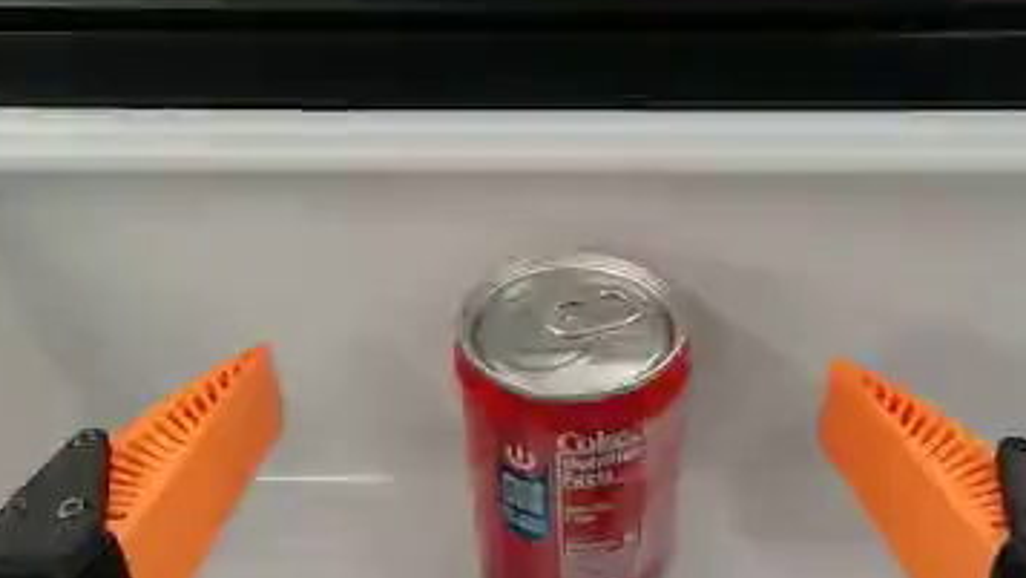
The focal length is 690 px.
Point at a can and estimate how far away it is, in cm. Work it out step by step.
Pixel: (573, 360)
Endpoints: (467, 437), (679, 437)
Size in the image = 679 - 467 = 212 px
Real size: about 4.9 cm
Distance = focal length * real size / size in the image = 690 * 4.9 / 212 = 15.9 cm
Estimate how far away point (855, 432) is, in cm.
16.6
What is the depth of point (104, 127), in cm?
17.3
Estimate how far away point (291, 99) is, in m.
0.17
